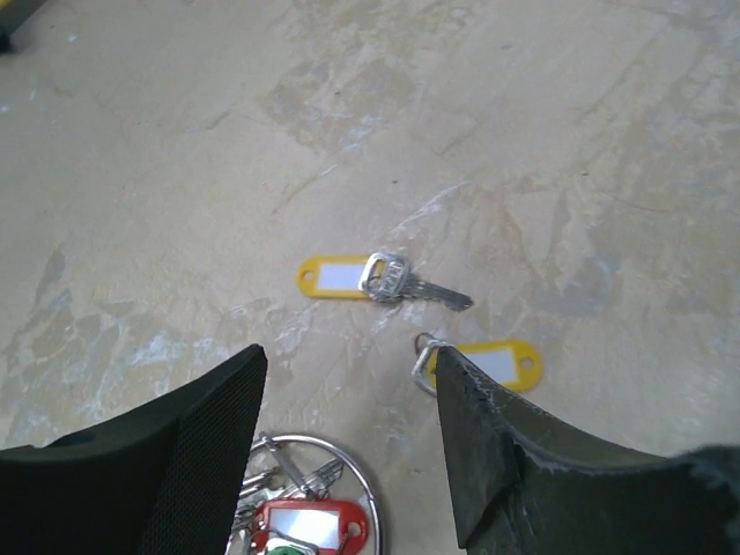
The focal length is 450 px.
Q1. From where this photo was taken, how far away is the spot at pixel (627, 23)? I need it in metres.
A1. 0.250

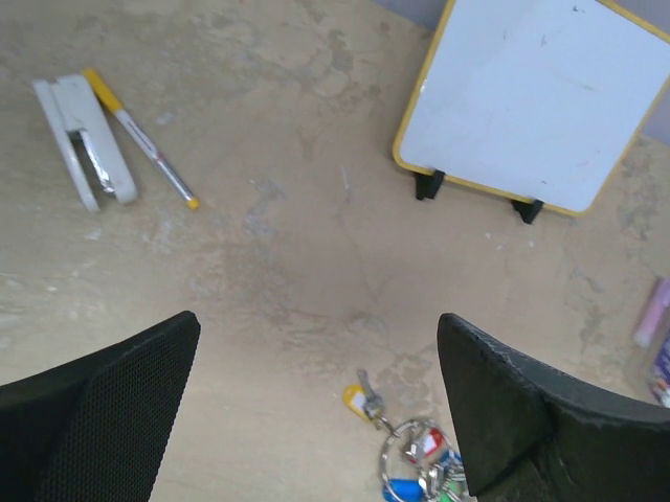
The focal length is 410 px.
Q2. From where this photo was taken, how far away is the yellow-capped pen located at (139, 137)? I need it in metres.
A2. 0.345

